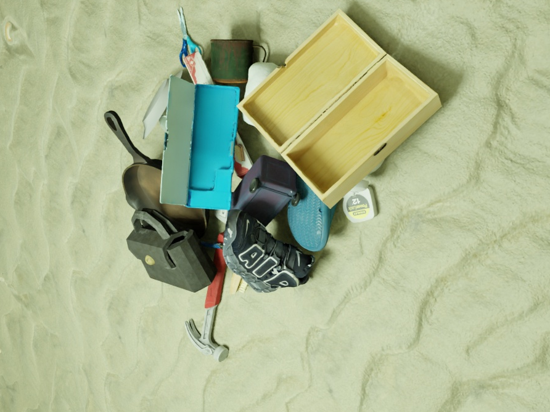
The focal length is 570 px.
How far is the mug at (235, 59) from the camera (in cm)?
112.6
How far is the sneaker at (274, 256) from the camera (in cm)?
110.0
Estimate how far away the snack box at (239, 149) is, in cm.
117.8
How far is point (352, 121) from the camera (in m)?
0.925
